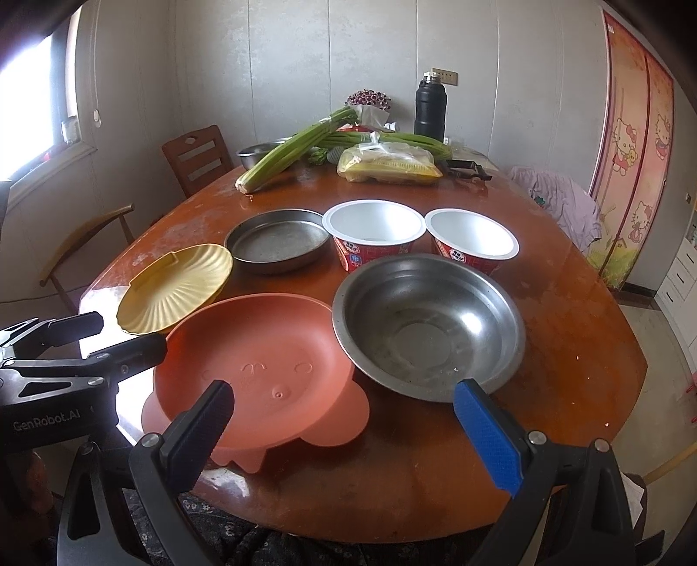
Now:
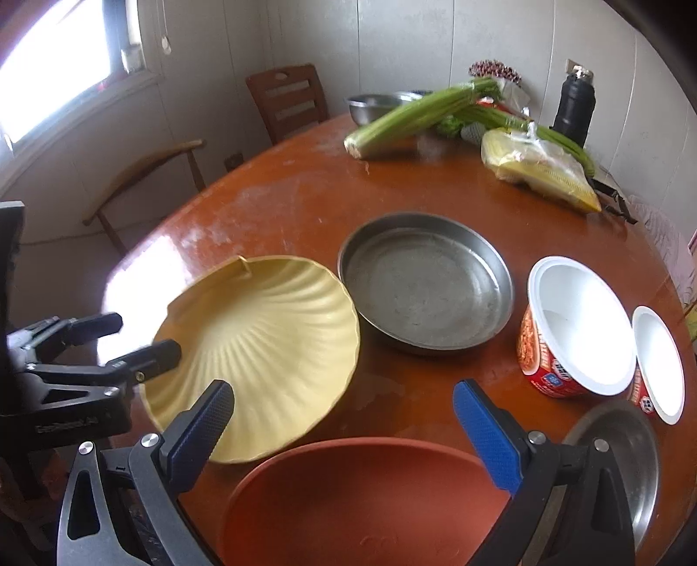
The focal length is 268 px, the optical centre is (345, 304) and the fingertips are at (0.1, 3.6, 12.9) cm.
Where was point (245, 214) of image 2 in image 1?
[172, 240]
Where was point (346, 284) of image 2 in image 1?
[230, 251]
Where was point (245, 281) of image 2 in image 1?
[175, 265]
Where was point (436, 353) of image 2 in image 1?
[282, 267]
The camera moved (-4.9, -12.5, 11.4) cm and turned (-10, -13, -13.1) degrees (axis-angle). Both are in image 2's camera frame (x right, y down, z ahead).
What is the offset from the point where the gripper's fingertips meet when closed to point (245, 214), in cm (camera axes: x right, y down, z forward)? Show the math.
Same point in image 1: (172, 240)
Lens distortion: too large to triangulate
Depth: about 28.3 cm
Right of the camera: about -11.6 cm
Down from the camera: about -10.4 cm
From the fingertips = (right, down, depth) - fingertips = (-11.6, -10.4, 28.3) - (0.1, 3.6, 12.9) = (-11.7, -14.0, 15.4) cm
Between the fingers? no
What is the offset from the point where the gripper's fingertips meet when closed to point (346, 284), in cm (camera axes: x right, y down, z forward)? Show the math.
Same point in image 1: (230, 251)
Lens distortion: too large to triangulate
Depth: about 19.7 cm
Right of the camera = (x - centre x) * depth / focal length = (346 - 345) * 19.7 / 268 = 0.1 cm
Down from the camera = (y - centre y) * depth / focal length = (284 - 304) * 19.7 / 268 = -1.5 cm
From the fingertips = (right, down, depth) - fingertips = (0.1, -1.5, 19.7) - (0.1, 3.6, 12.9) = (0.0, -5.1, 6.8) cm
Between the fingers? no
